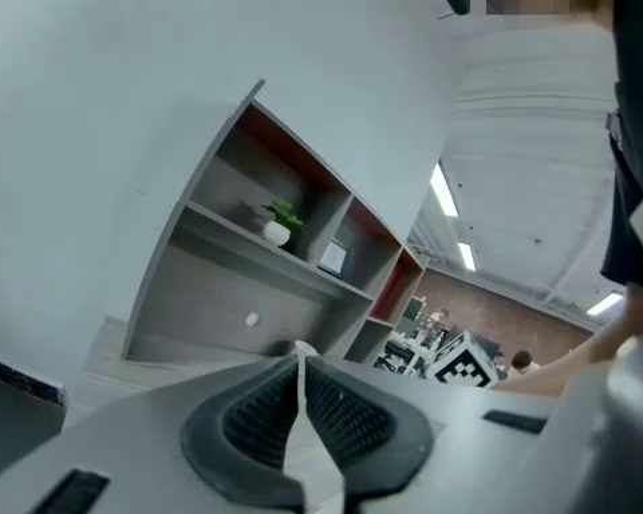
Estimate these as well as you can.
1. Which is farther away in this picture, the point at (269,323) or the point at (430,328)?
The point at (430,328) is deeper.
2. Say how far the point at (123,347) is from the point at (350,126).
About 32.9 inches.
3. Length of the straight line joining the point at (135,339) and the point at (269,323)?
I get 15.2 inches.
